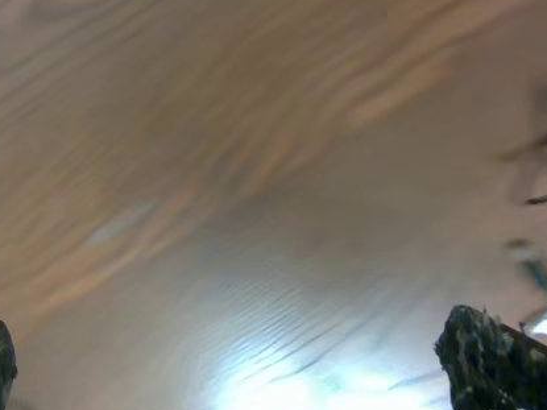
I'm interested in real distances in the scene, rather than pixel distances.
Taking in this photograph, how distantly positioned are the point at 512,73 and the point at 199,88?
26.4cm

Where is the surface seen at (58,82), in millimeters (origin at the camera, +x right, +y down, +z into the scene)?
(-216, -124, 404)

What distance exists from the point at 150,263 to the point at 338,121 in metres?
0.22

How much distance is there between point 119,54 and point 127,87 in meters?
0.03

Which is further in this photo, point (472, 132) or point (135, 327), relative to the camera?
point (135, 327)

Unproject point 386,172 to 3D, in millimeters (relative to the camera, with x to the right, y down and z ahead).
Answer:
(97, -29, 390)

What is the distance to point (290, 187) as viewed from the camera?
396 millimetres

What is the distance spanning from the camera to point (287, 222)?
1.309ft

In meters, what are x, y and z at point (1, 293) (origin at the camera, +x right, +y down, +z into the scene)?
(-0.293, 0.096, 0.427)

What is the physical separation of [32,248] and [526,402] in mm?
452

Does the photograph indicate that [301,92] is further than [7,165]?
No

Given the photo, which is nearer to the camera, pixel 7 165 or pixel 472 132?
pixel 472 132

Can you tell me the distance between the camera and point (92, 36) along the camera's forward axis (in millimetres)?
398

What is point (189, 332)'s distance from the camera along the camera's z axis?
414 millimetres

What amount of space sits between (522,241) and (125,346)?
0.38 metres

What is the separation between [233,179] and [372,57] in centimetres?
16.1

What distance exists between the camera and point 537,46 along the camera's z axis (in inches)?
14.71

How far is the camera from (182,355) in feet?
1.37

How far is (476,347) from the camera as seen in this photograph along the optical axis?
0.294 ft

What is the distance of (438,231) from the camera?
39.1 centimetres

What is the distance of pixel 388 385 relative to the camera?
404 mm
